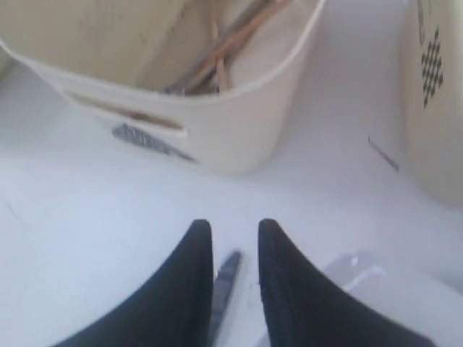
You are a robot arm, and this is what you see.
What two moves in the plane perpendicular to the gripper's axis would put the TCP in line with the square-marked bin at <437, 130>?
A. left by 13.0 centimeters / up by 1.1 centimeters B. right by 13.0 centimeters / up by 1.1 centimeters
B
would 15 centimeters of forward travel leave the gripper short of the square-marked bin at <437, 130>
A. Yes B. No
B
